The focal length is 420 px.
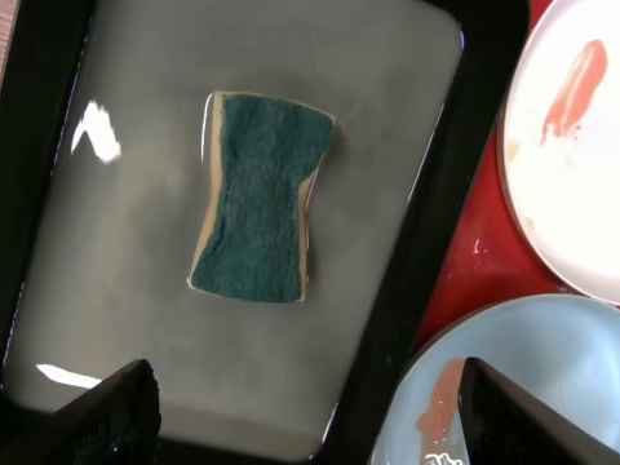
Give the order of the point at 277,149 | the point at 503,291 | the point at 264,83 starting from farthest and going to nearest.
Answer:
1. the point at 503,291
2. the point at 264,83
3. the point at 277,149

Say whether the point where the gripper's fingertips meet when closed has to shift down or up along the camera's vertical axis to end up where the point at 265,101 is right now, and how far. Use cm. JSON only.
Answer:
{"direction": "up", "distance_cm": 8.7}

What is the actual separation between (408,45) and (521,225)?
109 mm

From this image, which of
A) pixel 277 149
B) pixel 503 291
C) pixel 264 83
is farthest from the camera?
pixel 503 291

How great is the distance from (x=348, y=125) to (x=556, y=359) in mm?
180

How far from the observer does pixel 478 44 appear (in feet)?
0.652

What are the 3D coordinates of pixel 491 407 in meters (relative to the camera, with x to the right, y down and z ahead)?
(0.035, 0.033, 0.079)

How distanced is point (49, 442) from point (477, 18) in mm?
221

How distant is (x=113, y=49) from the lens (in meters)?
0.188

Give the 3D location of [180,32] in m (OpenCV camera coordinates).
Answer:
(-0.059, -0.091, 0.191)

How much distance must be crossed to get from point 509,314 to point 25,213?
0.802ft

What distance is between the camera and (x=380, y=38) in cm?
20.3

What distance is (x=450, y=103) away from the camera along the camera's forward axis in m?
0.209

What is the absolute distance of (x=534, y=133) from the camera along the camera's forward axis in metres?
0.220

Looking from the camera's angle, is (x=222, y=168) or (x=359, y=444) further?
(x=359, y=444)

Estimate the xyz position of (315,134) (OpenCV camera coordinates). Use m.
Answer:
(0.002, -0.041, 0.178)

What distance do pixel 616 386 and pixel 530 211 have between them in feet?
0.411

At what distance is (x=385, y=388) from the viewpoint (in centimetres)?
19.8

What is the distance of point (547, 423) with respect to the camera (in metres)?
0.065

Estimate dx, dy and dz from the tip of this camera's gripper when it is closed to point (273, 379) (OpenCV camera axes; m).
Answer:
(-0.018, 0.044, 0.128)

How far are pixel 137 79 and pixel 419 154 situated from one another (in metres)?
0.140

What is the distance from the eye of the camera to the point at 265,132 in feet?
0.572

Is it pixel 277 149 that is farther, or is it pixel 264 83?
pixel 264 83

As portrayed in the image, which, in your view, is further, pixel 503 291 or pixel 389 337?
pixel 503 291

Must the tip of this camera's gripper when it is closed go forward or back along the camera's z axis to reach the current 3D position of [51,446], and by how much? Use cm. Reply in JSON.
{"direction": "back", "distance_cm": 3.5}

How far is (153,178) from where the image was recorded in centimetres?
19.9

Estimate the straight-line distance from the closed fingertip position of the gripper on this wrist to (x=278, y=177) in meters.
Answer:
0.104
